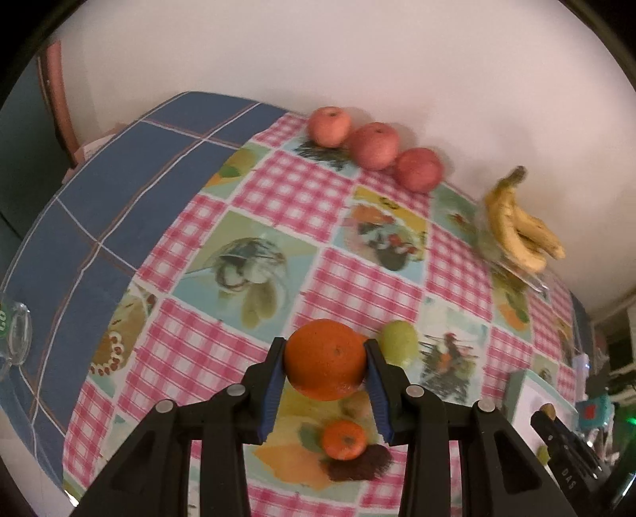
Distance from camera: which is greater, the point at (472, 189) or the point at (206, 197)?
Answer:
The point at (472, 189).
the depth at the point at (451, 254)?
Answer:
~30.5 cm.
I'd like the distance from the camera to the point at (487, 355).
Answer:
~25.4 cm.
